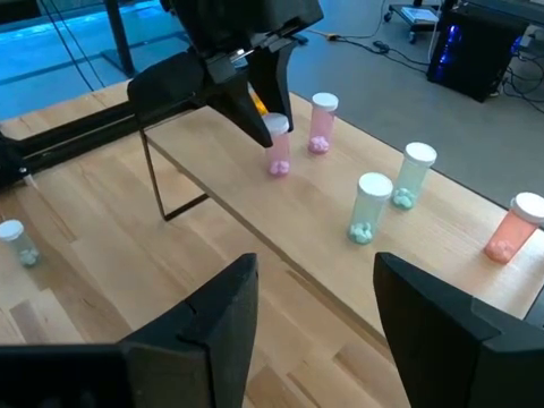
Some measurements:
1. Give the pixel coordinates of the orange-red bottle. Write "n/a" for anything that's not in the picture.
(517,228)
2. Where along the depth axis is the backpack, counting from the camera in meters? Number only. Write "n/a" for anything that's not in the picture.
n/a
